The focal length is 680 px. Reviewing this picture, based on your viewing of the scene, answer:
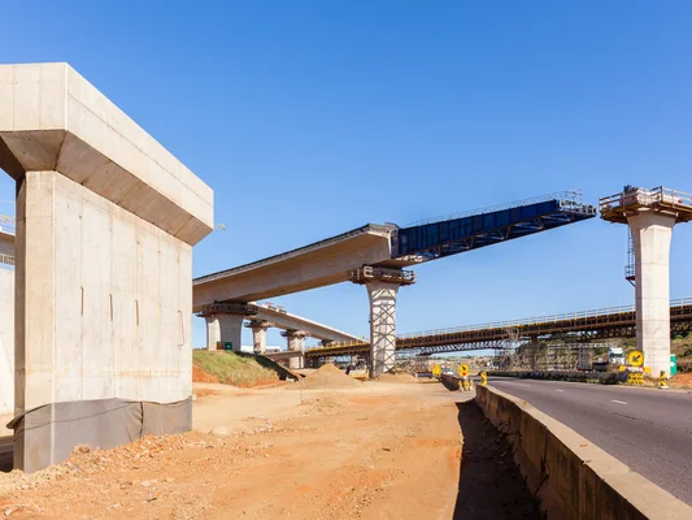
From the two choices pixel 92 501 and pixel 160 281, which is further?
pixel 160 281

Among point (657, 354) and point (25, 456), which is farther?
point (657, 354)

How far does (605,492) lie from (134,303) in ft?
42.2

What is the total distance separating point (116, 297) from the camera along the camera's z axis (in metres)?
15.1

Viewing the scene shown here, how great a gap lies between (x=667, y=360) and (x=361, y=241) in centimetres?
2780

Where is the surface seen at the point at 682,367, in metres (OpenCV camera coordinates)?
(31.05, 9.89, 62.18)

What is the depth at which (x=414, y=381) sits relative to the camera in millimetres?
62865

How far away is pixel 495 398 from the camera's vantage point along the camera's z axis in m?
19.8

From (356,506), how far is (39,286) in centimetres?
714

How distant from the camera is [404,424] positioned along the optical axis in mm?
21587

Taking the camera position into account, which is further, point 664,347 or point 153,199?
point 664,347

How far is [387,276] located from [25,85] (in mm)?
51023

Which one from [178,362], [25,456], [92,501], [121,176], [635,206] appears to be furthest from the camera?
[635,206]

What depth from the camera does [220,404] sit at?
3485 cm

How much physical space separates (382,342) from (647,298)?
1071 inches

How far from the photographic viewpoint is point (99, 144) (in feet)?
45.4

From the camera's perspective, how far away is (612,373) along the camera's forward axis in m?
42.1

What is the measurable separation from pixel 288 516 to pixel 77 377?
6058mm

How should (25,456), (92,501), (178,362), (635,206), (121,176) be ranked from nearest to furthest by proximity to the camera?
(92,501) < (25,456) < (121,176) < (178,362) < (635,206)

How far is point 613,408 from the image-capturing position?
816 inches

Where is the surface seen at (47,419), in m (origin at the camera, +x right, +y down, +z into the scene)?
(-5.40, 2.88, 12.47)

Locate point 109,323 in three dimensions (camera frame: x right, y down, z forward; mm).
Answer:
(-5047, 1346, 14688)

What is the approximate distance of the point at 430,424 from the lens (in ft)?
70.0
